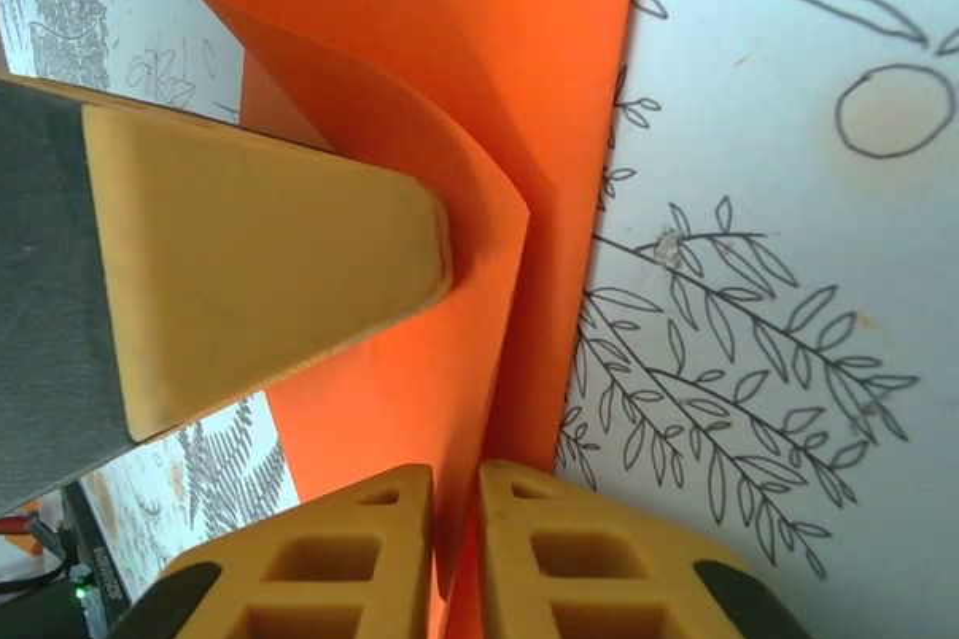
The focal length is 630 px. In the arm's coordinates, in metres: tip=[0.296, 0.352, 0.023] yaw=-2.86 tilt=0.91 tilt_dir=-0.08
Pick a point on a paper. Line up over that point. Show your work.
Paper: at (419, 11)
Going straight down, the gripper lands at: (461, 489)
Error right in the picture: about -0.012 m
Error up in the picture: about 0.070 m
Picture right, in the arm's axes = (cos(yaw), sin(yaw)) = (cos(-2.86), sin(-2.86)) = (-0.961, -0.278)
Picture up, in the arm's axes = (-sin(yaw), cos(yaw)) = (0.278, -0.961)
Move = error right * picture right + error up * picture up = -0.012 * (-0.961, -0.278) + 0.070 * (0.278, -0.961) = (0.031, -0.064) m
New position = tip + move = (0.296, 0.352) + (0.031, -0.064) = (0.327, 0.288) m
Distance to move = sqrt(0.031^2 + (-0.064)^2) = 0.071 m
Lined up to begin with (within 0.02 m)? 0.071 >= 0.02, so no
